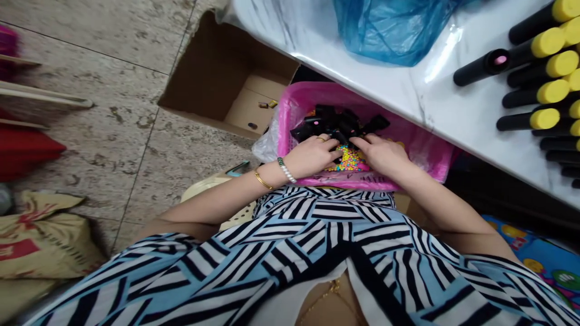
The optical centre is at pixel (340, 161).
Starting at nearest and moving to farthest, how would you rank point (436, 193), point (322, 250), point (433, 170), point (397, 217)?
point (322, 250), point (397, 217), point (436, 193), point (433, 170)

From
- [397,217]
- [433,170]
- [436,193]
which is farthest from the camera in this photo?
[433,170]

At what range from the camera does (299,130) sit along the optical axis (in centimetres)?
28.6

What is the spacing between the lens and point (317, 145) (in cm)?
27.7

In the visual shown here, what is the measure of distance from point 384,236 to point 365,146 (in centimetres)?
19.2

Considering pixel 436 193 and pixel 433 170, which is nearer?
pixel 436 193

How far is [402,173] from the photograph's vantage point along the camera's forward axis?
265 millimetres

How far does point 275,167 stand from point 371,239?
19.8 centimetres

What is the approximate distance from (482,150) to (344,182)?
0.781ft

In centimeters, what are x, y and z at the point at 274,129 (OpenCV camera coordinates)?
(-12.7, -8.3, 28.2)

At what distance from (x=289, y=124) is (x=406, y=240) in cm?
31.3

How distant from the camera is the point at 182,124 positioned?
0.779 metres

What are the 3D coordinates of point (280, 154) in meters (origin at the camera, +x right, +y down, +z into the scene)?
(-0.117, -0.020, 0.290)

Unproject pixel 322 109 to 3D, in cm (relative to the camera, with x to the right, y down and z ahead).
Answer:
(-3.8, -14.8, 31.5)

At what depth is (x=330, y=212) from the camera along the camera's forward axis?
0.204 meters

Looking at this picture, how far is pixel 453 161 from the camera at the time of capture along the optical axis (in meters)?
0.721

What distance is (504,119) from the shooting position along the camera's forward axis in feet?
0.713

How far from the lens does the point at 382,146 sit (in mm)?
266

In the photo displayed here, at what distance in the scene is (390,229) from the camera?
0.617ft

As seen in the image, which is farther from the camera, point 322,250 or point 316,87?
point 316,87

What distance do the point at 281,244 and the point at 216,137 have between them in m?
0.950

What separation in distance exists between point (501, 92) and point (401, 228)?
0.287m
